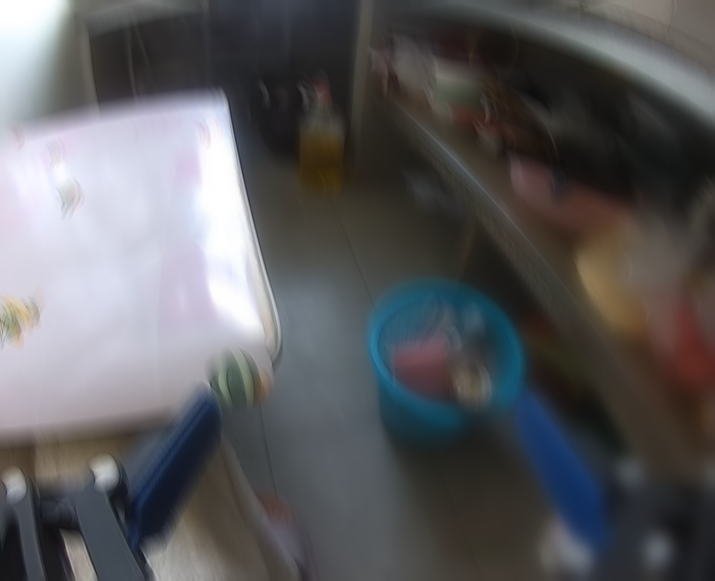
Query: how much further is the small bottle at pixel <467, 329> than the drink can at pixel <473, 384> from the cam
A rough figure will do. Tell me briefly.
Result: Something like 12 cm.
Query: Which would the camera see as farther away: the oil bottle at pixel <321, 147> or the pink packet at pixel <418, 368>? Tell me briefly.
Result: The oil bottle, I'd say.
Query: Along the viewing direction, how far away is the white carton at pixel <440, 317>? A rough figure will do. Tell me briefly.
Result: It's roughly 61 cm from the lens.
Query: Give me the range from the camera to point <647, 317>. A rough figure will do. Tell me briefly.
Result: Around 33 cm.
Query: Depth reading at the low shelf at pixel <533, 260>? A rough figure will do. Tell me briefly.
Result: It's roughly 50 cm from the lens.
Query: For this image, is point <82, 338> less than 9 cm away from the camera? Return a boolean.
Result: False
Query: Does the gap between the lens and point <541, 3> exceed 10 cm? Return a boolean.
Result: True
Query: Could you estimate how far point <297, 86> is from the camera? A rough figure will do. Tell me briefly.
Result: Around 121 cm.
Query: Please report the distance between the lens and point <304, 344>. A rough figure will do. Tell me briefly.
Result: Maybe 79 cm.
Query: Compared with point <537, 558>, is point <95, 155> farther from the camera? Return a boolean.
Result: False
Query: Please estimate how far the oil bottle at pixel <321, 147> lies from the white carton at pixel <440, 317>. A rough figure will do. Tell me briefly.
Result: About 79 cm, straight-line.
